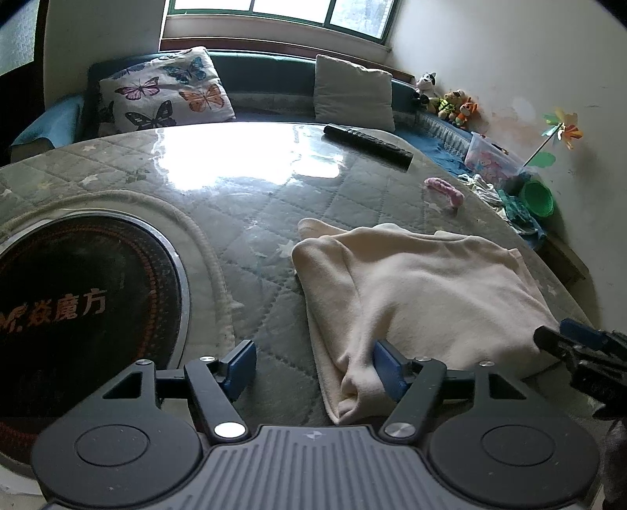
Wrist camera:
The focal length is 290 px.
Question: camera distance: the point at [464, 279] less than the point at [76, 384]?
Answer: No.

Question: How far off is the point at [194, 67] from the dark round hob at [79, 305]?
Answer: Around 1497 millimetres.

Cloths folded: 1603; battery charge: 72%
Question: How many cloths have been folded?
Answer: 1603 cloths have been folded.

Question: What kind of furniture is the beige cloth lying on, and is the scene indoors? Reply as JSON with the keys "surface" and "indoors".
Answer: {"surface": "table", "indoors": true}

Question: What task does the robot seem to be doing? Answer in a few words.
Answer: Folding or handling a cloth

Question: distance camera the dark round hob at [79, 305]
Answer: Around 161 millimetres.

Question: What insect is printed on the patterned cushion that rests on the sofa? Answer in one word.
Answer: Butterfly

